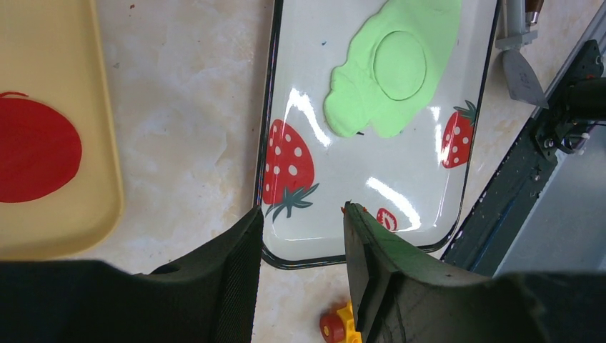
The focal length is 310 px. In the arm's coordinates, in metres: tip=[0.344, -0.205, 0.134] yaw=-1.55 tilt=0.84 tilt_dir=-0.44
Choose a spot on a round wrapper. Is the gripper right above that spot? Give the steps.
Round wrapper: pixel (400, 64)
Going straight down, the gripper lands at: (243, 177)
Gap right in the picture ~ 0.159 m
Gap up in the picture ~ 0.103 m
Picture right, in the arm's axes = (cos(yaw), sin(yaw)) = (cos(-1.55), sin(-1.55)) = (0.021, -1.000)
Picture up, in the arm's axes = (-sin(yaw), cos(yaw)) = (1.000, 0.021)
Move = gap right * picture right + gap up * picture up = 0.159 * (0.021, -1.000) + 0.103 * (1.000, 0.021) = (0.106, -0.157) m
Goal = tip + move = (0.344, -0.205) + (0.106, -0.157) = (0.450, -0.362) m
Length of the move = sqrt(0.106**2 + (-0.157)**2) = 0.189 m
Lined up (within 0.02 m)? 0.189 >= 0.02, so no
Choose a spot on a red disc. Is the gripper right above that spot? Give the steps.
Red disc: pixel (36, 158)
Going straight down, the gripper lands at: (243, 177)
Gap right in the picture ~ -0.130 m
Gap up in the picture ~ 0.022 m
Picture right, in the arm's axes = (cos(yaw), sin(yaw)) = (cos(-1.55), sin(-1.55)) = (0.021, -1.000)
Picture up, in the arm's axes = (-sin(yaw), cos(yaw)) = (1.000, 0.021)
Move = gap right * picture right + gap up * picture up = -0.130 * (0.021, -1.000) + 0.022 * (1.000, 0.021) = (0.019, 0.130) m
Goal = tip + move = (0.344, -0.205) + (0.019, 0.130) = (0.363, -0.075) m
Length of the move = sqrt(0.019**2 + 0.130**2) = 0.131 m
Lined up (within 0.02 m)? 0.131 >= 0.02, so no
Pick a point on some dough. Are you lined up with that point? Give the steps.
Dough: pixel (358, 107)
Going straight down, the gripper lands at: (243, 177)
Gap right in the picture ~ 0.110 m
Gap up in the picture ~ 0.060 m
Picture right, in the arm's axes = (cos(yaw), sin(yaw)) = (cos(-1.55), sin(-1.55)) = (0.021, -1.000)
Picture up, in the arm's axes = (-sin(yaw), cos(yaw)) = (1.000, 0.021)
Move = gap right * picture right + gap up * picture up = 0.110 * (0.021, -1.000) + 0.060 * (1.000, 0.021) = (0.062, -0.109) m
Goal = tip + move = (0.344, -0.205) + (0.062, -0.109) = (0.406, -0.314) m
Length of the move = sqrt(0.062**2 + (-0.109)**2) = 0.125 m
Lined up (within 0.02 m)? 0.125 >= 0.02, so no
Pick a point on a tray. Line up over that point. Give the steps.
Tray: pixel (336, 246)
Going straight down, the gripper lands at: (243, 177)
Gap right in the picture ~ 0.093 m
Gap up in the picture ~ -0.078 m
Picture right, in the arm's axes = (cos(yaw), sin(yaw)) = (cos(-1.55), sin(-1.55)) = (0.021, -1.000)
Picture up, in the arm's axes = (-sin(yaw), cos(yaw)) = (1.000, 0.021)
Move = gap right * picture right + gap up * picture up = 0.093 * (0.021, -1.000) + (-0.078) * (1.000, 0.021) = (-0.076, -0.095) m
Goal = tip + move = (0.344, -0.205) + (-0.076, -0.095) = (0.268, -0.300) m
Length of the move = sqrt((-0.076)**2 + (-0.095)**2) = 0.122 m
Lined up already (within 0.02 m)? 0.122 >= 0.02, so no
